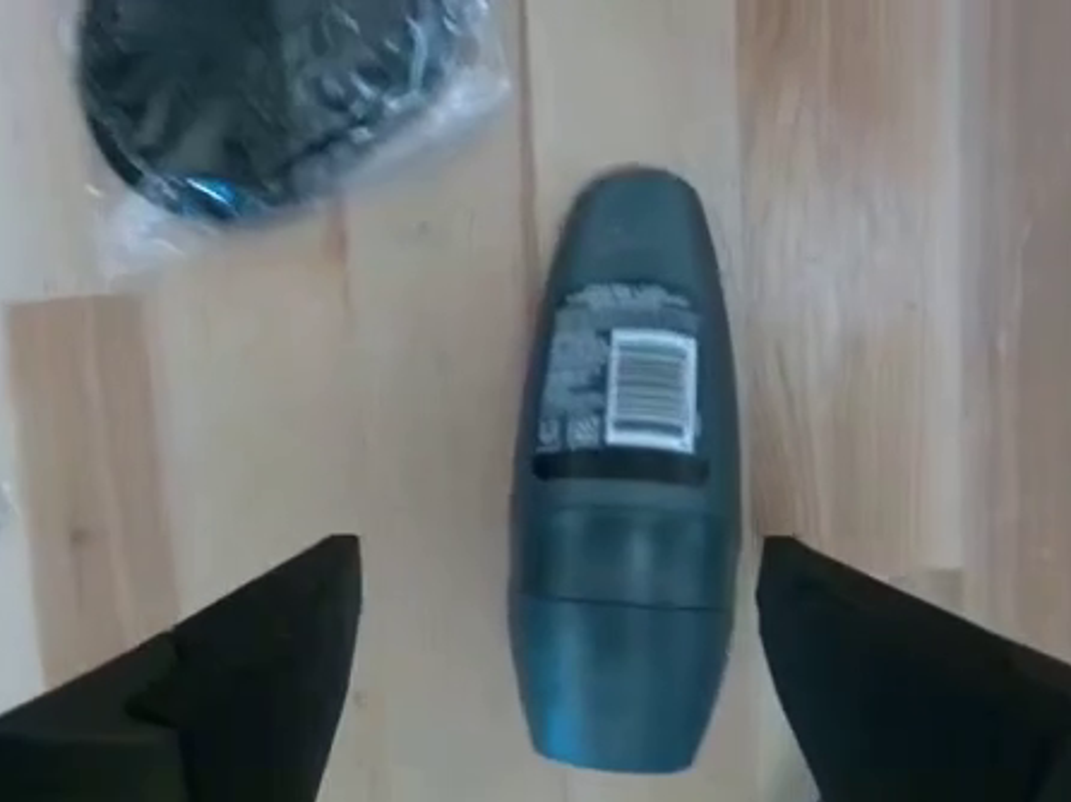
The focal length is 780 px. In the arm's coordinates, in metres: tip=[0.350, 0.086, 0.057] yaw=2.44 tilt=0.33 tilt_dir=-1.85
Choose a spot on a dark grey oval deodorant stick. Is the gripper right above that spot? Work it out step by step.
Dark grey oval deodorant stick: at (625, 495)
Spot straight below the gripper: (567, 527)
Gap right in the picture: about 0.010 m
Gap up in the picture: about 0.006 m
Picture right, in the arm's axes = (cos(yaw), sin(yaw)) = (cos(2.44), sin(2.44)) = (-0.764, 0.645)
Picture up, in the arm's axes = (-sin(yaw), cos(yaw)) = (-0.645, -0.764)
Move = gap right * picture right + gap up * picture up = 0.010 * (-0.764, 0.645) + 0.006 * (-0.645, -0.764) = (-0.012, 0.002) m
Target = tip + move = (0.350, 0.086) + (-0.012, 0.002) = (0.338, 0.088) m
Distance to move = sqrt((-0.012)^2 + 0.002^2) = 0.012 m
Lined up (within 0.02 m)? 0.012 < 0.02, so yes
